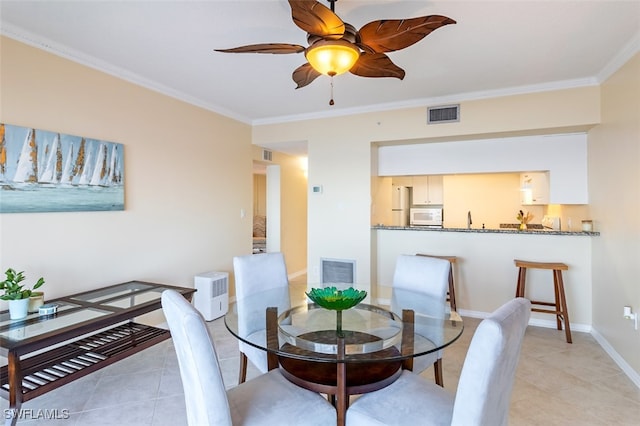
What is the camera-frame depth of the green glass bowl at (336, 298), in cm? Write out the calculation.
Opposite edges: (305, 294), (366, 295)
Real size across the view ≈ 32.0 cm
Size in pixels = √((366 − 305)² + (295 − 294)²) = 61 px
Focal length ≈ 340 px
Distance = focal length × real size ÷ size in pixels = 340 × 32.0 ÷ 61 = 178.4 cm
